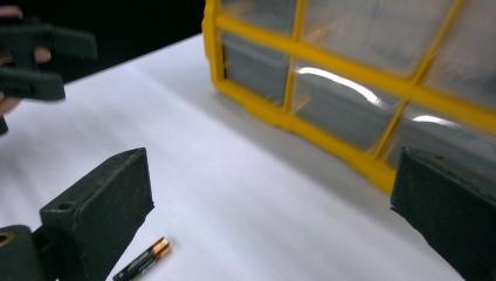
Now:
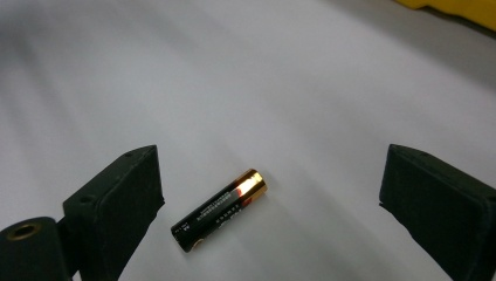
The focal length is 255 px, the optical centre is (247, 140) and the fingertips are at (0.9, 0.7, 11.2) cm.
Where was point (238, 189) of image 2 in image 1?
[153, 250]
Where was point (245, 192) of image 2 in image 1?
[157, 251]
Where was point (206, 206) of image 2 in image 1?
[133, 262]
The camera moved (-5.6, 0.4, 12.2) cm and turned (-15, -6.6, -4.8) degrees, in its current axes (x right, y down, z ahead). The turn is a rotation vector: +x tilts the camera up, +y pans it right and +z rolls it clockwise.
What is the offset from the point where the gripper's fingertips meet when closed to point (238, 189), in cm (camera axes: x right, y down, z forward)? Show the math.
In image 1: (153, 250)
Lens distortion: small
Without the rotation = (153, 250) rotated by (15, 6.6, 4.8) degrees = (185, 169)
Shift in x = 185 - 238 = -53 px
Pixels from centre = 185 - 247 = -62 px
Depth = (focal length · move right - pixels from centre · move ahead) / shift = (255 · (-5.6) - (-62) · 12.2) / (-53) = (-1428 - (-756.4)) / (-53) = -671.6 / (-53) = 12.7 cm
Right of the camera = (x - centre x) · depth / focal length = (238 - 247) · 12.7 / 255 = -0.4 cm
Down from the camera = (y - centre y) · depth / focal length = (189 - 140) · 12.7 / 255 = 2.4 cm
From the fingertips = (right, down, depth) - fingertips = (-0.4, 2.4, 12.7) - (0.9, 0.7, 11.2) = (-1.3, 1.7, 1.5) cm
Is that point where the fingertips would close? no
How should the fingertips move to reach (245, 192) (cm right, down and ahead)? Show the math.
In image 1: (157, 251)
Lens distortion: small
Without the rotation = (157, 251) rotated by (15, 6.6, 4.8) degrees = (189, 170)
Shift in x = 189 - 245 = -56 px
Pixels from centre = 189 - 247 = -58 px
Depth = (focal length · move right - pixels from centre · move ahead) / shift = (255 · (-5.6) - (-58) · 12.2) / (-56) = (-1428 - (-707.6)) / (-56) = -720.4 / (-56) = 12.9 cm
Right of the camera = (x - centre x) · depth / focal length = (245 - 247) · 12.9 / 255 = -0.1 cm
Down from the camera = (y - centre y) · depth / focal length = (192 - 140) · 12.9 / 255 = 2.6 cm
From the fingertips = (right, down, depth) - fingertips = (-0.1, 2.6, 12.9) - (0.9, 0.7, 11.2) = (-1.0, 1.9, 1.7) cm
Is that point where the fingertips would close? no
